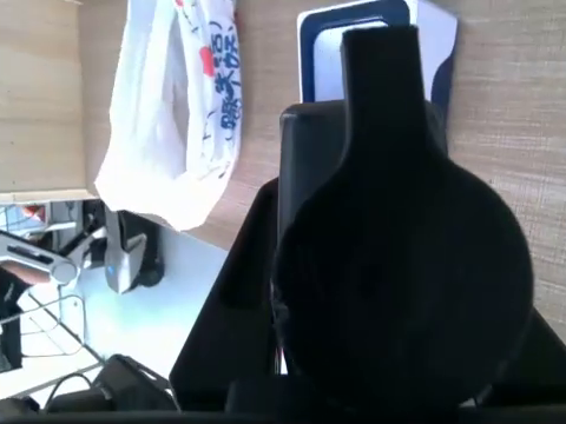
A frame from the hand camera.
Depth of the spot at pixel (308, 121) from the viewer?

8.3 centimetres

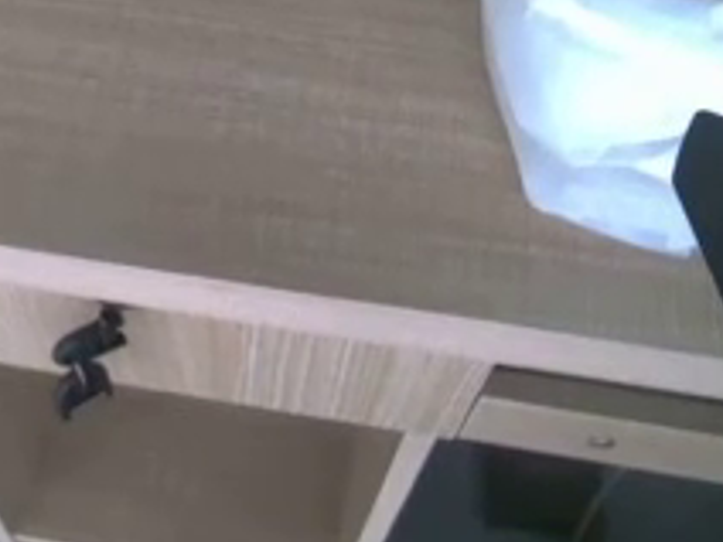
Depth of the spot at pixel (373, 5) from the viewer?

42.0 centimetres

